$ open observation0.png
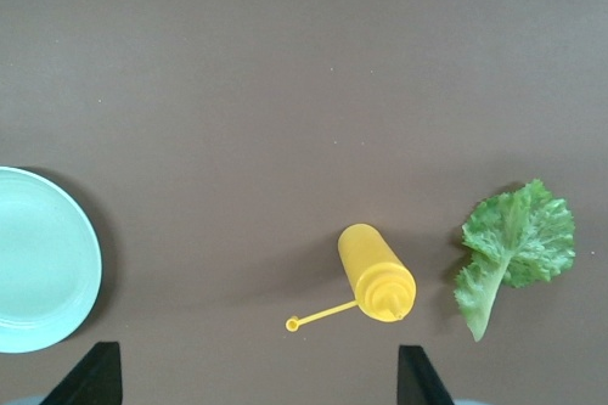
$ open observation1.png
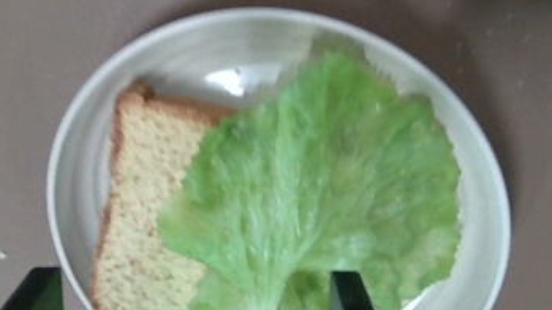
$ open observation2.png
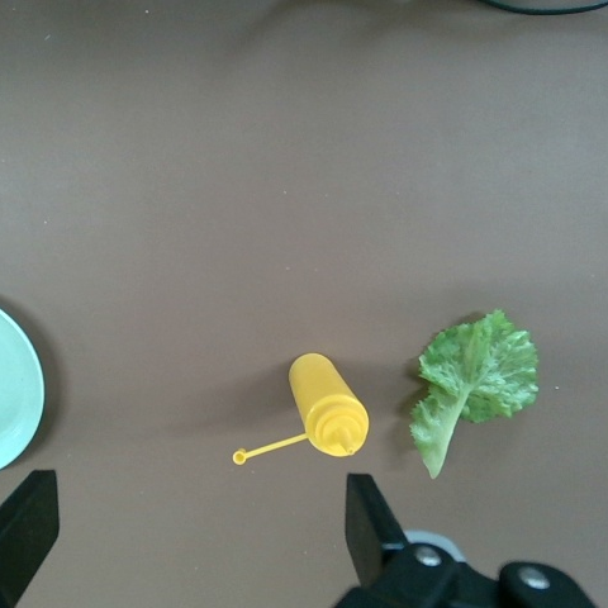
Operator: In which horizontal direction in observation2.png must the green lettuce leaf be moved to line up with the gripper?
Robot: Left
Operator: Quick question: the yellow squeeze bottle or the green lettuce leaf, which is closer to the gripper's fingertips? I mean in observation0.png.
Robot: The yellow squeeze bottle
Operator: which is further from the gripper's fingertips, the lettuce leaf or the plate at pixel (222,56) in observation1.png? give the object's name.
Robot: The plate
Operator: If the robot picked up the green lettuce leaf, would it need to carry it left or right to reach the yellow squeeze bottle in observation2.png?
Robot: Left
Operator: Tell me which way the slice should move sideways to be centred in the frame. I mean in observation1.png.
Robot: Right
